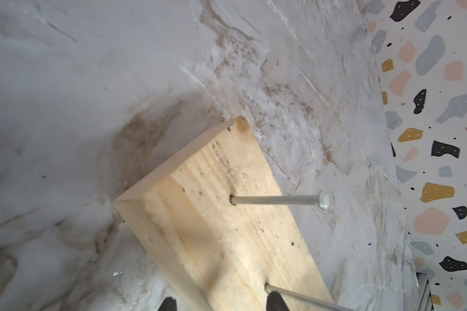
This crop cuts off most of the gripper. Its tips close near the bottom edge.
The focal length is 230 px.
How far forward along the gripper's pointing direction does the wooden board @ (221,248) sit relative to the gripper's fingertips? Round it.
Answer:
2 centimeters
